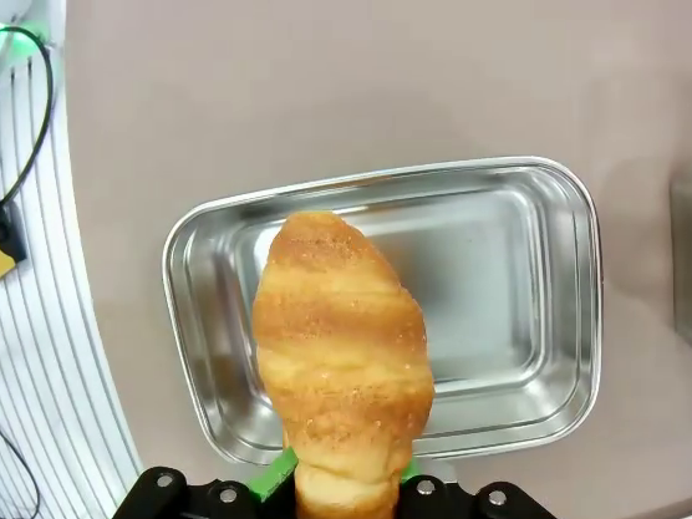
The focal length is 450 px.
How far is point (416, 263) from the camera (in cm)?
22.8
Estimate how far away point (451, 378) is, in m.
0.240
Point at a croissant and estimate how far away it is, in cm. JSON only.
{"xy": [341, 361], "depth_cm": 10.6}
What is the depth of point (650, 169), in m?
0.204
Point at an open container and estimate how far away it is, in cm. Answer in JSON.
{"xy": [500, 285], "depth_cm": 22.7}
